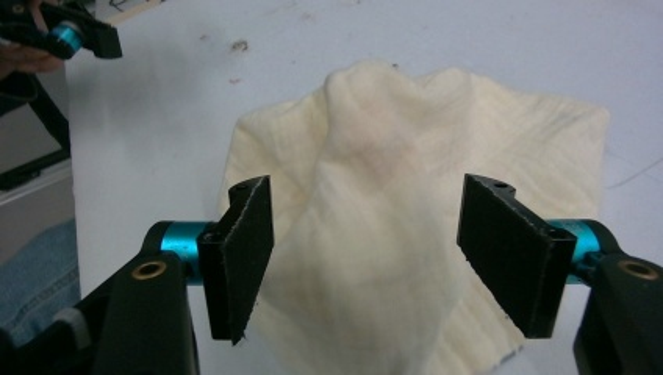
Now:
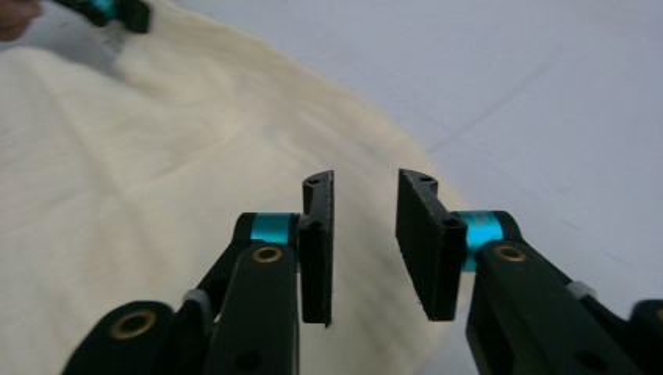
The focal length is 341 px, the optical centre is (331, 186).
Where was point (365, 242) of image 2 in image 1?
hidden
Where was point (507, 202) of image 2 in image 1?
out of view
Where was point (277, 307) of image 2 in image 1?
on the gripper
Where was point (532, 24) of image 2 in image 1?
out of view
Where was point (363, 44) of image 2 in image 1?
[496, 74]
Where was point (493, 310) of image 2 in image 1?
on the gripper
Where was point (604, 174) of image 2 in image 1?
out of view
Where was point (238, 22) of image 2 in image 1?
[360, 47]
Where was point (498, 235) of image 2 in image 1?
on the gripper
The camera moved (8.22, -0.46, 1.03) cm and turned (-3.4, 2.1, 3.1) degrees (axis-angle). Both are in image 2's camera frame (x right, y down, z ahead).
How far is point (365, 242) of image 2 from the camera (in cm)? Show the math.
In image 1: hidden, so can't triangulate
Depth ≈ 15.5 cm
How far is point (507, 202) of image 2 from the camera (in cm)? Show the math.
In image 1: out of view, so can't triangulate
Depth ≈ 15.3 cm
